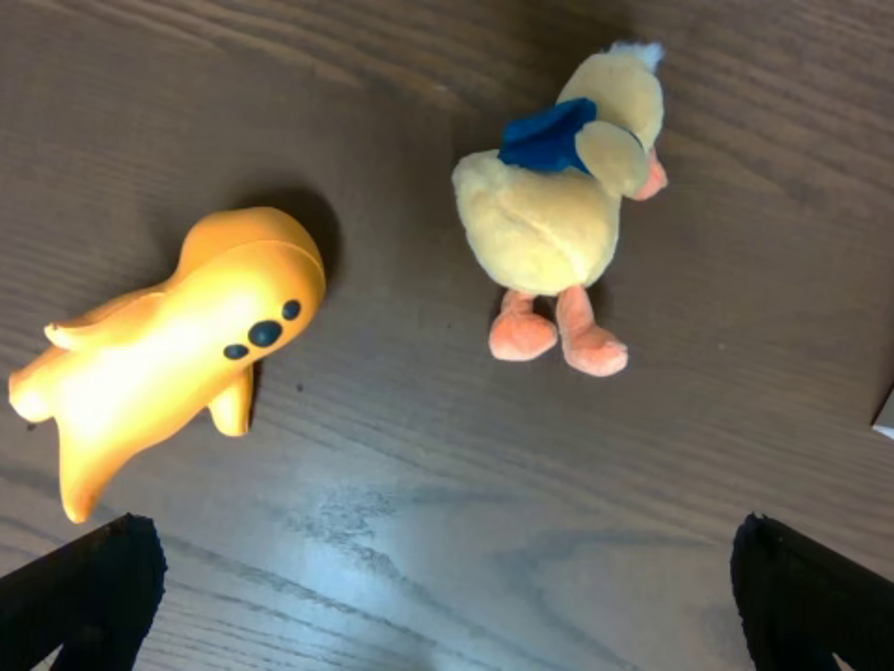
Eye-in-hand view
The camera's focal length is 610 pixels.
> Horizontal position check: is the orange toy right or left of the yellow plush duck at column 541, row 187 in the image?
left
> If the yellow plush duck is your reference, is the orange toy up or down in this image?
down
